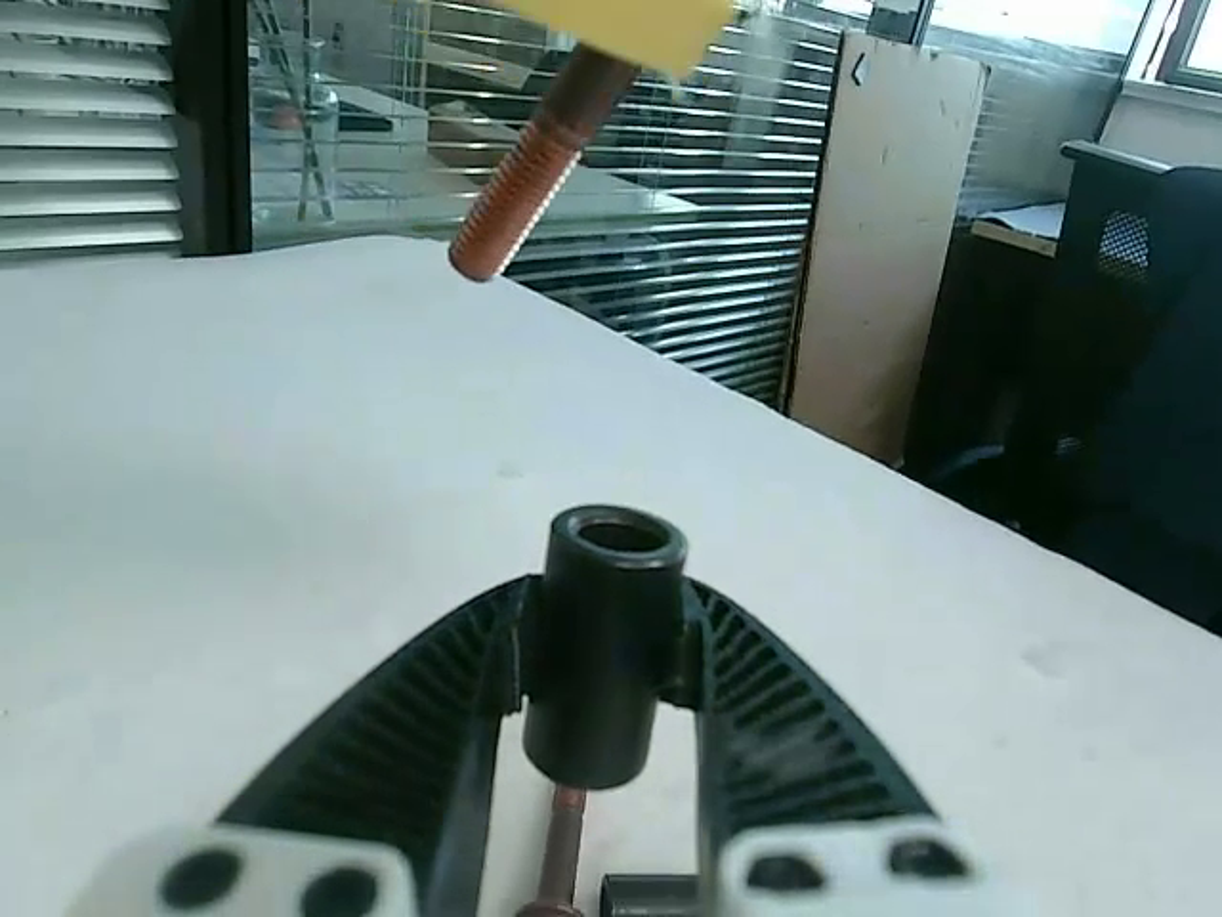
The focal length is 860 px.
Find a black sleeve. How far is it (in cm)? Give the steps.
Pixel: (606, 671)
Edges: (597, 790), (611, 506)
Size in pixels = sqrt((611 - 597)**2 + (790 - 506)**2) = 284 px
Real size ~ 4.4 cm
Depth = focal length * real size / size in pixels = 860 * 4.4 / 284 = 13.3 cm
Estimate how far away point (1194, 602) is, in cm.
52.1
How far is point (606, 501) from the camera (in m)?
0.46
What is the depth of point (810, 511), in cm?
49.4
